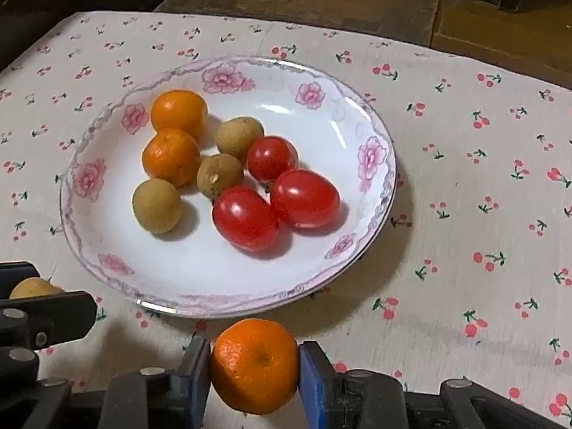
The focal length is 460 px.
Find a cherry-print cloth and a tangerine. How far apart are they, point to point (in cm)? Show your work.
Cherry-print cloth: at (521, 185), depth ≈ 25.1 cm
Tangerine: at (255, 366), depth ≈ 13.5 cm
Gap across the image ≈ 18.5 cm
Depth gap = 25.1 - 13.5 = 11.6 cm
Total distance = √(gap across the image² + depth gap²) = √(18.5² + 11.6²) = 21.8 cm
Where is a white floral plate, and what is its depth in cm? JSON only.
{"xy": [184, 272], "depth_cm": 23.8}
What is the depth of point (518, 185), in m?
0.251
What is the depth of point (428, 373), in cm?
20.2
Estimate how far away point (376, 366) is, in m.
0.208
